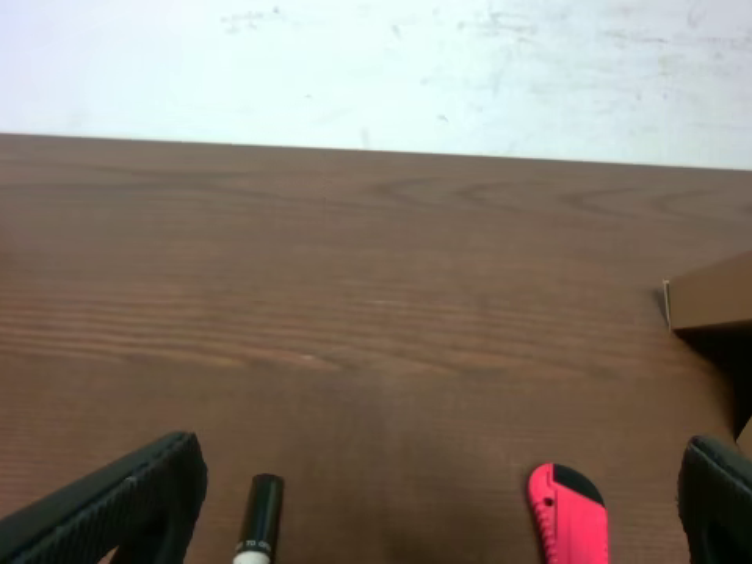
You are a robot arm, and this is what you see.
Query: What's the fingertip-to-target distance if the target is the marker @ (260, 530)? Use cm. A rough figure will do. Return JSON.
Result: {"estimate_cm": 17}
